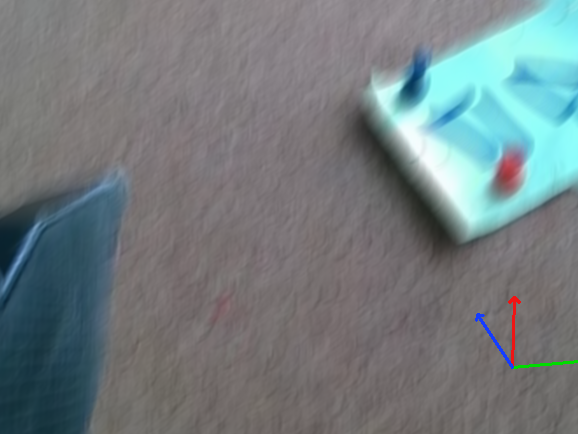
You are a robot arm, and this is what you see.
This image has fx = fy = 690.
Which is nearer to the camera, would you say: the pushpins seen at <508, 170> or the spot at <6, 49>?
the pushpins seen at <508, 170>

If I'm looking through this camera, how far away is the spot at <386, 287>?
17.3 centimetres

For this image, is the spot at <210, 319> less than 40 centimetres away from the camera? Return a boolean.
true

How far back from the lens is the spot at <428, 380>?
16.2 centimetres

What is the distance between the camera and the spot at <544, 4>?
21.1 centimetres

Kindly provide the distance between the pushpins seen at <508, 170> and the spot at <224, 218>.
7.6 centimetres

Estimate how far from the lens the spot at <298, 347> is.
16.8 centimetres

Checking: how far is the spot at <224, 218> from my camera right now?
18.4 centimetres

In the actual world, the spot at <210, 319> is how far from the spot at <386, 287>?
4.4 centimetres

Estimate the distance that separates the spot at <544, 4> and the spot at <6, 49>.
17.0 centimetres

